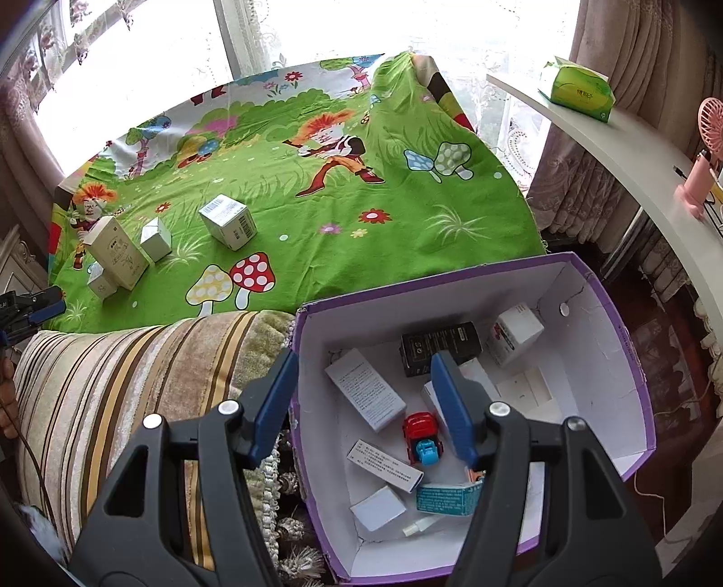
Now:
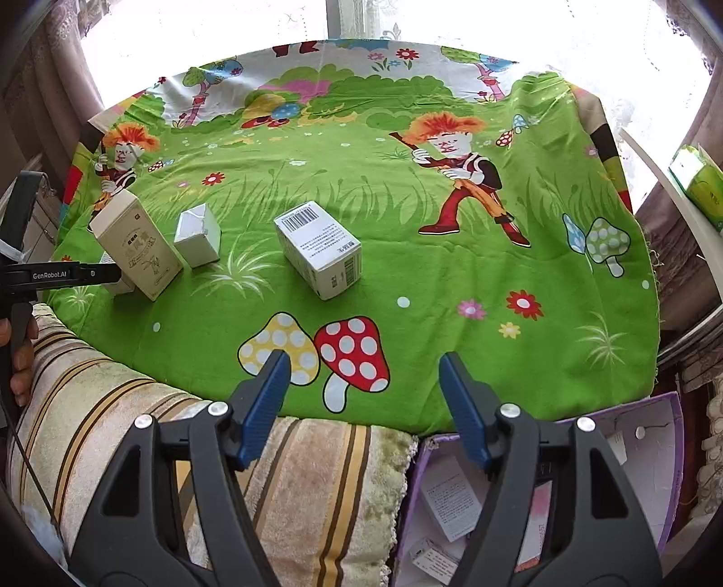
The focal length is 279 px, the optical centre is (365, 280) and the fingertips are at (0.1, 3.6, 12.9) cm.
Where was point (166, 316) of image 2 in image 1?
[140, 294]
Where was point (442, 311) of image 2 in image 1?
[309, 235]
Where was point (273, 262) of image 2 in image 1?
[204, 241]
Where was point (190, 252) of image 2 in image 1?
[152, 250]
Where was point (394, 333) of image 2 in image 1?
[277, 255]
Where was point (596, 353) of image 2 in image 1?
[444, 231]
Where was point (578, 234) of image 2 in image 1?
[423, 160]
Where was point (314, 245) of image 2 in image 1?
[221, 215]
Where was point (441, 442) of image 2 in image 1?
[308, 307]
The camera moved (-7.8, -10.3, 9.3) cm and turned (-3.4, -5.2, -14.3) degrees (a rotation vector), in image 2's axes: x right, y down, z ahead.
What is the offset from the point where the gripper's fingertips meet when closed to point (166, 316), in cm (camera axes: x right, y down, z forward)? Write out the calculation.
In image 1: (140, 294)
Lens distortion: too large to triangulate
Depth: about 21.1 cm
Right of the camera: about -18.8 cm
Down from the camera: about 3.4 cm
Offset = (right, down, depth) - fingertips = (-18.8, 3.4, 21.1) - (0.1, 3.6, 12.9) = (-18.9, -0.2, 8.2) cm
Between the fingers? no
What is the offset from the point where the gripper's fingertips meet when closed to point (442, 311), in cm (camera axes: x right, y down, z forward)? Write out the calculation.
In image 1: (309, 235)
Lens distortion: small
Corrected for the turn = (309, 235) rotated by (3.4, 5.2, 14.3) degrees = (349, 209)
Parallax in y = 209 - 311 = -102 px
Pixels from centre = 209 - 280 = -71 px
Depth = (focal length * move down - pixels from centre * move ahead) / parallax = (279 * (-10.3) - (-71) * 9.3) / (-102) = (-2873.7 - (-660.3)) / (-102) = -2213.4 / (-102) = 21.7 cm
Right of the camera = (x - centre x) * depth / focal length = (442 - 365) * 21.7 / 279 = 6.0 cm
Down from the camera = (y - centre y) * depth / focal length = (311 - 280) * 21.7 / 279 = 2.4 cm
Offset = (right, down, depth) - fingertips = (6.0, 2.4, 21.7) - (0.1, 3.6, 12.9) = (5.9, -1.2, 8.8) cm
Between the fingers? no
